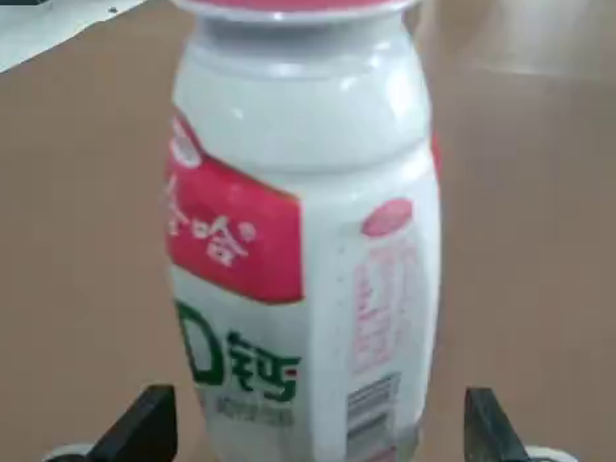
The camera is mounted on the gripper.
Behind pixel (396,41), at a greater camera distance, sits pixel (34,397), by 6 in.
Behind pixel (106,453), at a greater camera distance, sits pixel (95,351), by 6 in.
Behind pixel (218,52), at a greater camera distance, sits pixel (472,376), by 6 in.
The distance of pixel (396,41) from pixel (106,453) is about 4 in.
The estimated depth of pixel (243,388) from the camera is 4 in.
